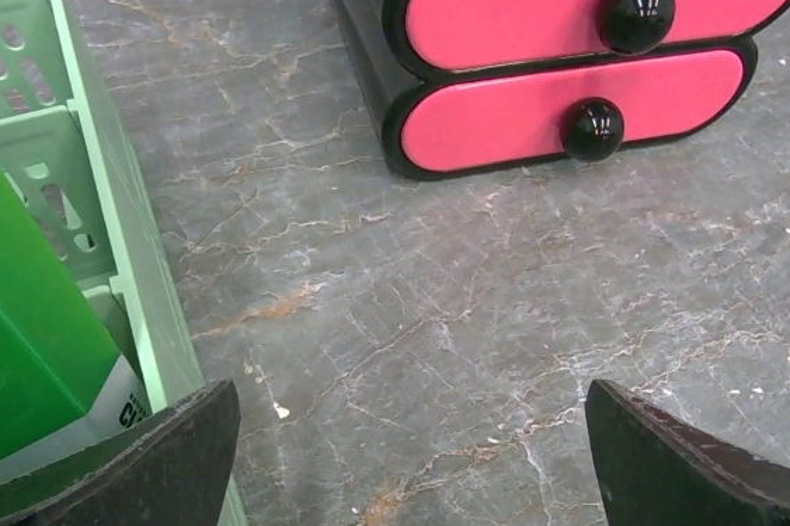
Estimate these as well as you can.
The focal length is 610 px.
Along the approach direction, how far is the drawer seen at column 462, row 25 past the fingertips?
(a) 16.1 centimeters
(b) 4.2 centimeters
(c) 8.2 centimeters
a

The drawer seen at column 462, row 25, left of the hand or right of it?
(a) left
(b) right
b

